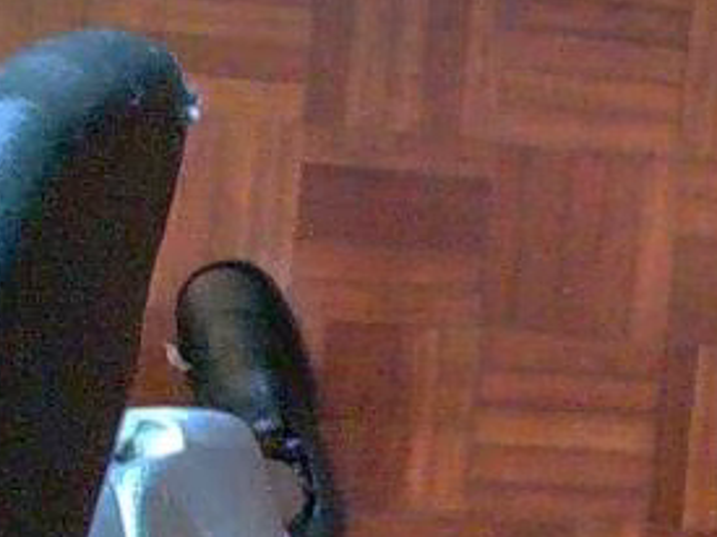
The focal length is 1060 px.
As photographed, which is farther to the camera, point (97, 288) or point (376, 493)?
point (376, 493)

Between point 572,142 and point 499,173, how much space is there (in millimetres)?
55

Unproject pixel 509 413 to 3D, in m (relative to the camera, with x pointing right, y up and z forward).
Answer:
(0.103, -0.098, 0.711)

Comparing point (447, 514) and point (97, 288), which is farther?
point (447, 514)

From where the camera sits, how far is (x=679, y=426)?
0.71 meters

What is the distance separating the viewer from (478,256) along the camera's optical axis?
69.7 centimetres

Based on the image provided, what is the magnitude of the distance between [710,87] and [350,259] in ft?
0.89

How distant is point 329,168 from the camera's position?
2.269ft

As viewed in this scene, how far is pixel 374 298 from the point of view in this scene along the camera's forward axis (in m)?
0.70

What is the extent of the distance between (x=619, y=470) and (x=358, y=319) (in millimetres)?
208

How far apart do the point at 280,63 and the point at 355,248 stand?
0.429 ft

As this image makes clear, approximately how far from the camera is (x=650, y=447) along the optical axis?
2.333 feet

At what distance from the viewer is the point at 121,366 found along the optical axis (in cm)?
8.7

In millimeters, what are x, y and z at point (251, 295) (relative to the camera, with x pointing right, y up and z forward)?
(-66, -16, 672)

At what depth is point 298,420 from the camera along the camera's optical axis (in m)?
0.63

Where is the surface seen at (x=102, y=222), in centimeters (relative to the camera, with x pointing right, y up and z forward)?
(-1.9, 0.4, 8.1)

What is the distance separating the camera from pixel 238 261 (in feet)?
2.27

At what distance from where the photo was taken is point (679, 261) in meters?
0.70

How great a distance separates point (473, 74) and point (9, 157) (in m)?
0.63

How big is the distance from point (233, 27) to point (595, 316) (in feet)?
1.01
